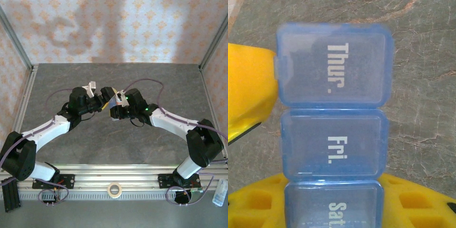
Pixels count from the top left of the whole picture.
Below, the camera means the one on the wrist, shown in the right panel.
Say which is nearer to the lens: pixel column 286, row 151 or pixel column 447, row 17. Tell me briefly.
Pixel column 286, row 151, it seems.
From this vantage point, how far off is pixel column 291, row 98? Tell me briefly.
0.065 m, roughly.
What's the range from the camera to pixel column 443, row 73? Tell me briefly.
Roughly 0.198 m.
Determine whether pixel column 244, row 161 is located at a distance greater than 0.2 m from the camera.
Yes.
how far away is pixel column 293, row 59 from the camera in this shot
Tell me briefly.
0.063 m, roughly.
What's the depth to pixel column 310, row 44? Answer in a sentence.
That's 0.062 m.
